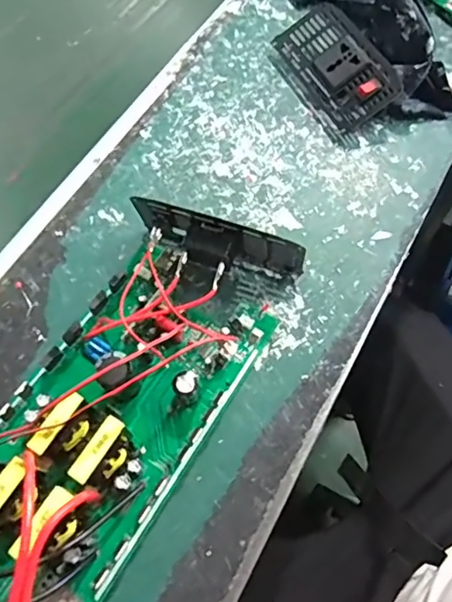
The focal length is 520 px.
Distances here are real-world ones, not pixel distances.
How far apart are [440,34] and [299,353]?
385mm

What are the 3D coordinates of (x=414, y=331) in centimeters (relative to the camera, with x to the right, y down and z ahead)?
(22.0, 3.6, 59.9)

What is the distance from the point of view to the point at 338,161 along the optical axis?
0.460 meters

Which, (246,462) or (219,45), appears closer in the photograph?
(246,462)

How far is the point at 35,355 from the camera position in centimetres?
40.7

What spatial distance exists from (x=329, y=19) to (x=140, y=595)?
0.500 m

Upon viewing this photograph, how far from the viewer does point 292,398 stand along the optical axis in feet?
1.273

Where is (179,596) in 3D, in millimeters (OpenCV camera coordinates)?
(-28, 184, 345)

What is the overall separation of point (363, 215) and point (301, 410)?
0.571 ft

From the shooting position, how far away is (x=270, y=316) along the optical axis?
1.336 ft

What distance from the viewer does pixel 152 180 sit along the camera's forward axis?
1.498ft

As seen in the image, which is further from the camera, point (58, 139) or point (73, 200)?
point (58, 139)

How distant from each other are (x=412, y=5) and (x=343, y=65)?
76 mm

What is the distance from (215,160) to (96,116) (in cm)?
56.4

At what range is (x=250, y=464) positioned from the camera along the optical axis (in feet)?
1.222

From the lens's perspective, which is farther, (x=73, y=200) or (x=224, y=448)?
(x=73, y=200)

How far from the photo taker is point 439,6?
1.711ft

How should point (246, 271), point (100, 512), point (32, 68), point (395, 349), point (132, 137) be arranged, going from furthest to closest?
point (32, 68), point (395, 349), point (132, 137), point (246, 271), point (100, 512)

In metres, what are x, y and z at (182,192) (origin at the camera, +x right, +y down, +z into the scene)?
(-0.037, -0.095, 0.453)

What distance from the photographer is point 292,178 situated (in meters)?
0.454

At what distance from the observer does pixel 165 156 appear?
46.6 centimetres

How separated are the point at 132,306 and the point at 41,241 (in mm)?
100

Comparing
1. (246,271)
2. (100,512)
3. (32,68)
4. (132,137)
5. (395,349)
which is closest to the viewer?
(100,512)
